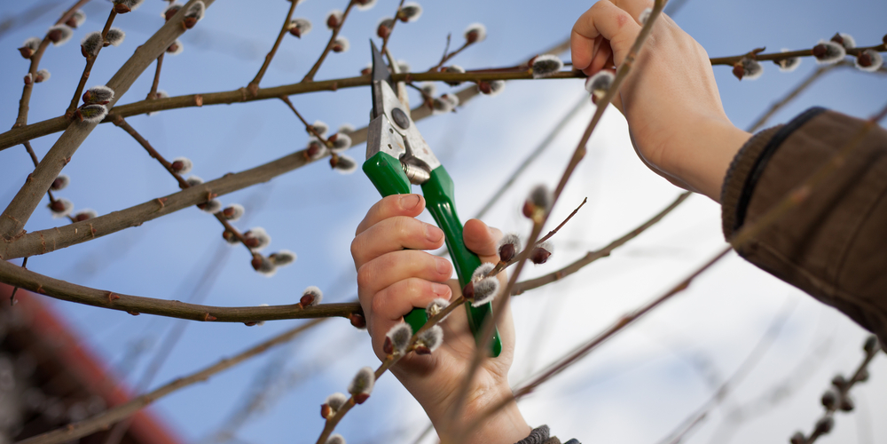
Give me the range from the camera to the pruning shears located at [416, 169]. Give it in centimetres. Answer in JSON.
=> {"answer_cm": 35.4}
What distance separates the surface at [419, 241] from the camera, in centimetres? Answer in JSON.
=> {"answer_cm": 31.6}
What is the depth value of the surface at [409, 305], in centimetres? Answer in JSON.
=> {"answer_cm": 30.1}
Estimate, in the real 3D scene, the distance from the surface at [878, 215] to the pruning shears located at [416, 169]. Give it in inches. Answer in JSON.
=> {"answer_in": 8.8}
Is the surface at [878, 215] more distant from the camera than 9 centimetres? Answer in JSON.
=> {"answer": true}
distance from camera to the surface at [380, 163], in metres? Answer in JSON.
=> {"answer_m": 0.332}
